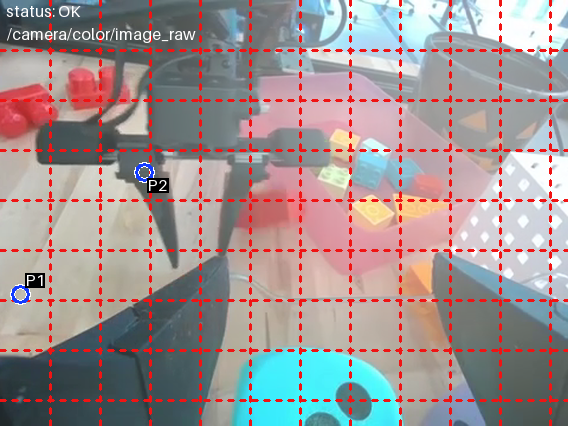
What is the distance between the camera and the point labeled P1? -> 11.1in from the camera.
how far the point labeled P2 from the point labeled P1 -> Roughly 5.2in.
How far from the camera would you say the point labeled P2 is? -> Looks like 9.9in.
